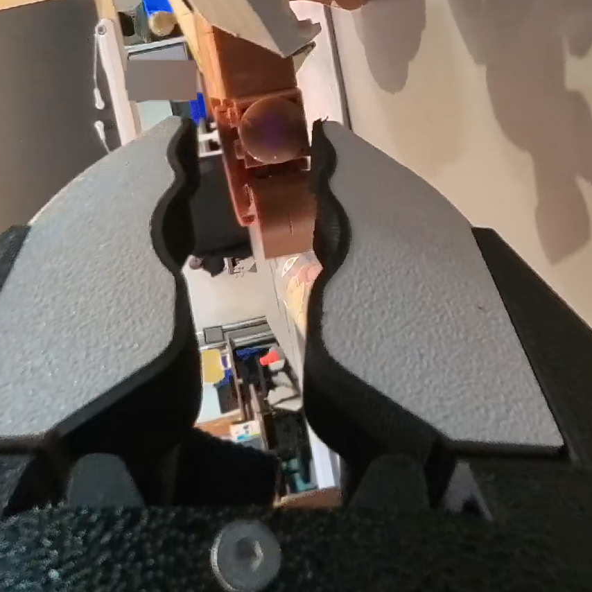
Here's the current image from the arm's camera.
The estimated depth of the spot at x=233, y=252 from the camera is 343 cm.
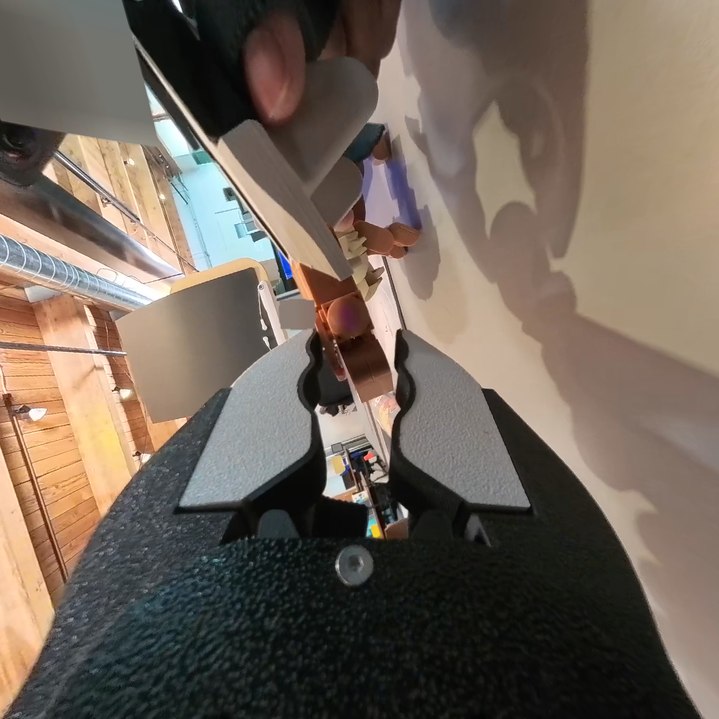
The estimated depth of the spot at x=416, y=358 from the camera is 11 cm.
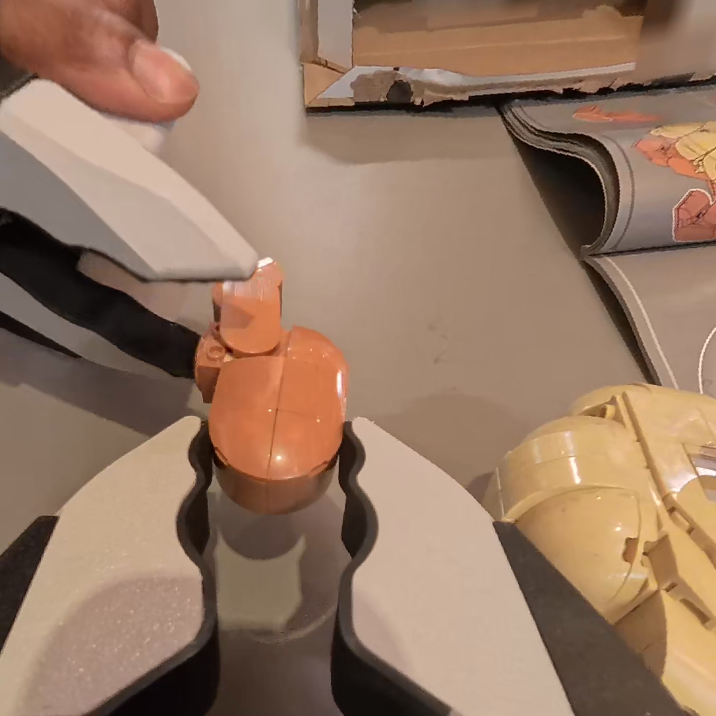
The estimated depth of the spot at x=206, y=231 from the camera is 12 cm.
